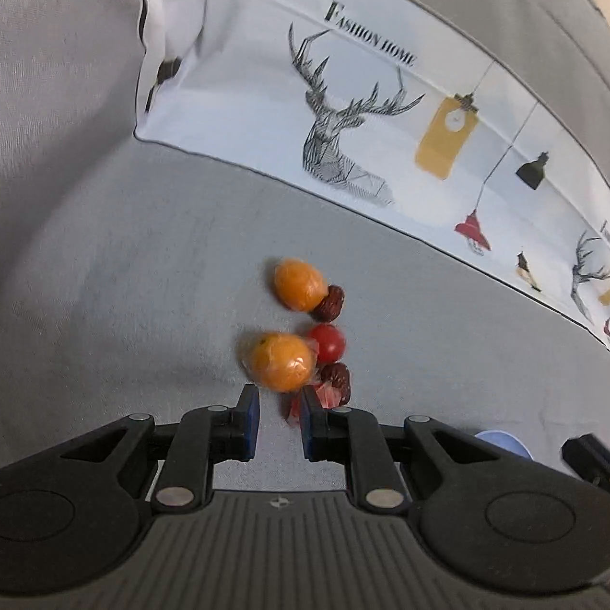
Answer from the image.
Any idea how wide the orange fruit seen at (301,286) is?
Approx. 4.3cm.
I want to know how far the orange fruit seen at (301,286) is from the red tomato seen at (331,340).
Approx. 4.5cm.
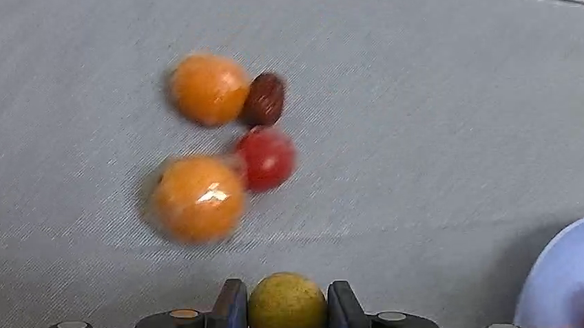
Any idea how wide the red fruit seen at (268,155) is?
Approx. 2.5cm.
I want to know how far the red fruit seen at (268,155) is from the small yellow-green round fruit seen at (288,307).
Approx. 11.5cm.
